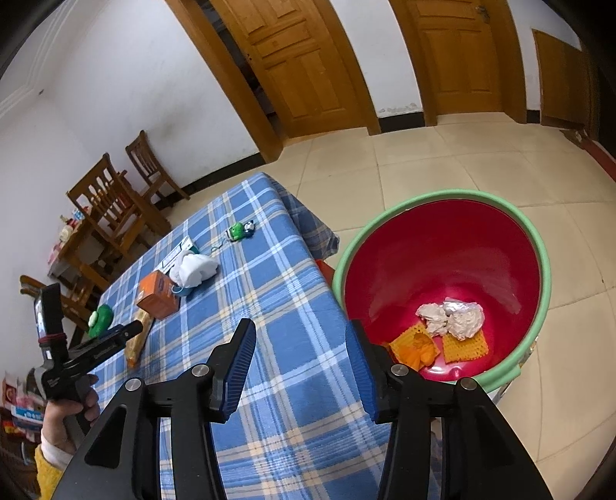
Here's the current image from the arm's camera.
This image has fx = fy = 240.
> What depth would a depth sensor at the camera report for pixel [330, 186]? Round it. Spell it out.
One hundred thirty-three centimetres
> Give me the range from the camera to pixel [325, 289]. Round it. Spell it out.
Twenty-two centimetres
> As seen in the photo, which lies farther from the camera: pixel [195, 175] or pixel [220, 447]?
Pixel [195, 175]
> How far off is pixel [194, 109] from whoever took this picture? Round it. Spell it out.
One hundred fifty-one centimetres
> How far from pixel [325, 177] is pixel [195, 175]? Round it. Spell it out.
One hundred forty-three centimetres
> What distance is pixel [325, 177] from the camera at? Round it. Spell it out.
One hundred forty-one centimetres
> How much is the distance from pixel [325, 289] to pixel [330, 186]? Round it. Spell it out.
One hundred twenty-one centimetres
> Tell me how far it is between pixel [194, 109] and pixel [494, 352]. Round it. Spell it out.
Two hundred twenty-three centimetres
